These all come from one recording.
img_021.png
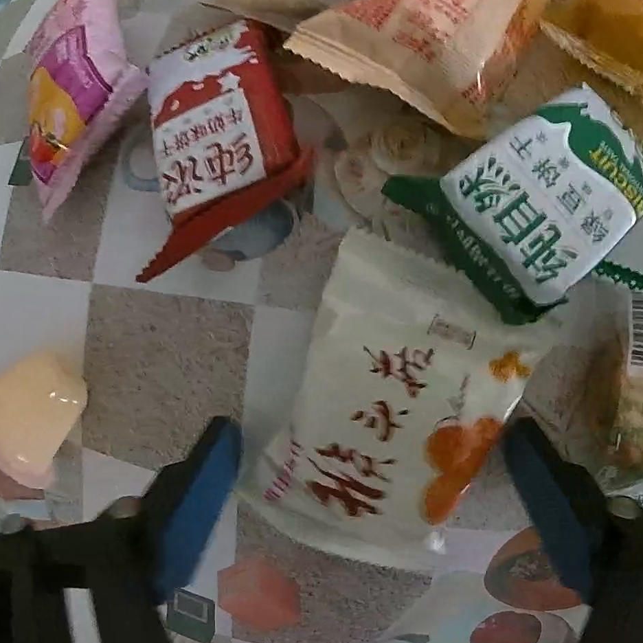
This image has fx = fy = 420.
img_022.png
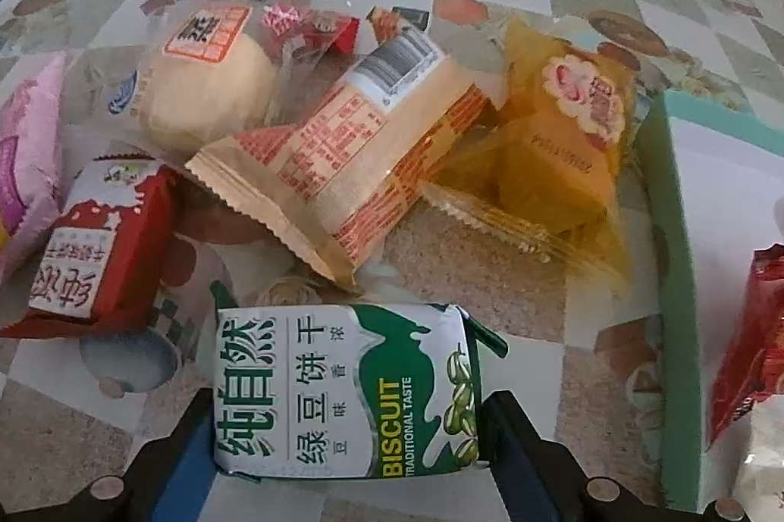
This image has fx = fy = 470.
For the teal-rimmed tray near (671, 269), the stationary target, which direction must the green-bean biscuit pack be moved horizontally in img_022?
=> right
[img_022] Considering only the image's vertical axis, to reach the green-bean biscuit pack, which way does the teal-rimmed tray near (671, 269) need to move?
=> down
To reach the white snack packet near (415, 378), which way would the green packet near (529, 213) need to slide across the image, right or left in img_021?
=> left
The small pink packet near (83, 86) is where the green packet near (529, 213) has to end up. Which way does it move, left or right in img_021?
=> left
